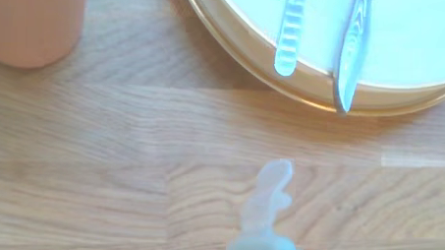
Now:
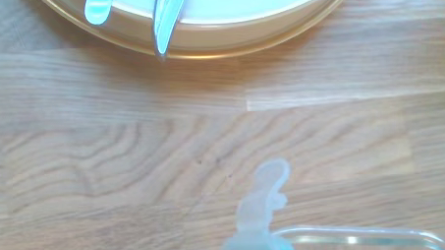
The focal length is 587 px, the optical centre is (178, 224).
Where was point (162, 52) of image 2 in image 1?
[346, 111]
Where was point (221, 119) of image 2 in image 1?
[359, 171]
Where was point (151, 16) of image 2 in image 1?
[330, 74]
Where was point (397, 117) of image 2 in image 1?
out of view
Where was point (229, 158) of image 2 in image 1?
[364, 208]
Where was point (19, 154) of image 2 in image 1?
[179, 183]
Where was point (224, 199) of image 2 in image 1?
[358, 245]
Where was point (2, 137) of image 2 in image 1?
[165, 165]
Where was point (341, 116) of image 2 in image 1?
out of view
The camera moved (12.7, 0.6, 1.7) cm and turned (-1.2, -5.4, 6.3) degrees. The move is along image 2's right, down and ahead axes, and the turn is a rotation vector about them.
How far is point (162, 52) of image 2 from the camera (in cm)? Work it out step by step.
Same point in image 1: (346, 111)
Lens distortion: small
Corrected for the turn = (346, 111) rotated by (1.2, 5.4, -6.3) degrees = (394, 73)
Parallax in x = 394 − 162 = 232 px
Pixels from centre = 394 − 178 = 216 px
Depth = (focal length × move right − pixels from centre × move ahead) ÷ parallax = (587 × 12.7 − 216 × 1.7) ÷ 232 = (7454.9 − 367.2) ÷ 232 = 7087.7 ÷ 232 = 30.6 cm
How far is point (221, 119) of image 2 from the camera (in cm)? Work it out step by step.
Same point in image 1: (359, 171)
Lens distortion: small
Corrected for the turn = (359, 171) rotated by (1.2, 5.4, -6.3) degrees = (414, 133)
Parallax in x = 414 − 221 = 193 px
Pixels from centre = 414 − 178 = 236 px
Depth = (focal length × move right − pixels from centre × move ahead) ÷ parallax = (587 × 12.7 − 236 × 1.7) ÷ 193 = (7454.9 − 401.2) ÷ 193 = 7053.7 ÷ 193 = 36.5 cm
